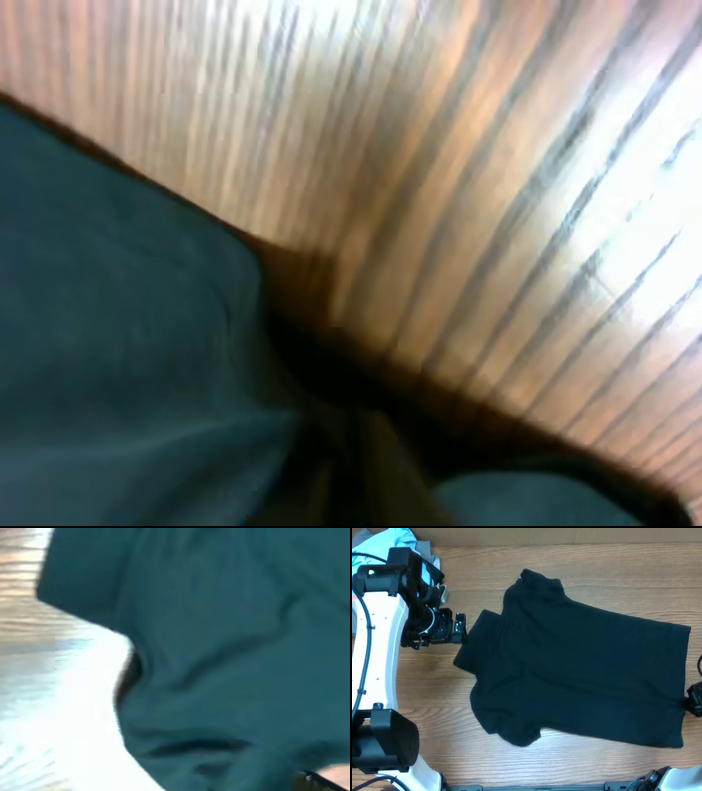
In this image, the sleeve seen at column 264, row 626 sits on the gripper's right.
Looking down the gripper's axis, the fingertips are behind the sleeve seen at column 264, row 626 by 208 mm.
